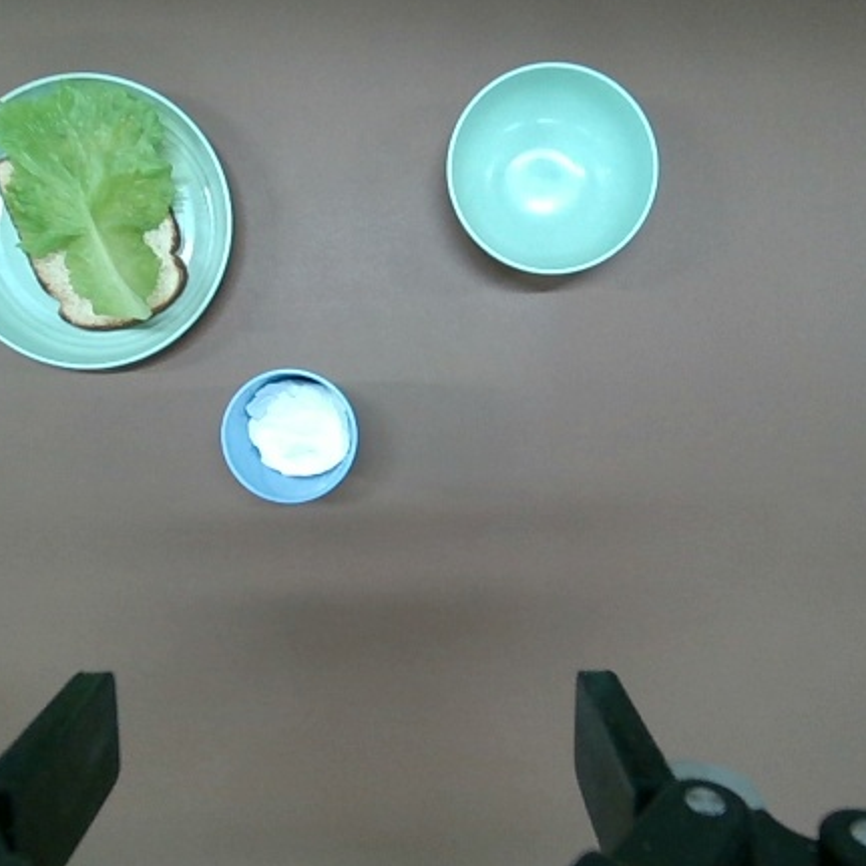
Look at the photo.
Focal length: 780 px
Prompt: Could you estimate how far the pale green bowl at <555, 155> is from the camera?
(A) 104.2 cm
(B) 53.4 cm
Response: B

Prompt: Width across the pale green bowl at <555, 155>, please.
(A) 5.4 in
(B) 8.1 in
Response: A

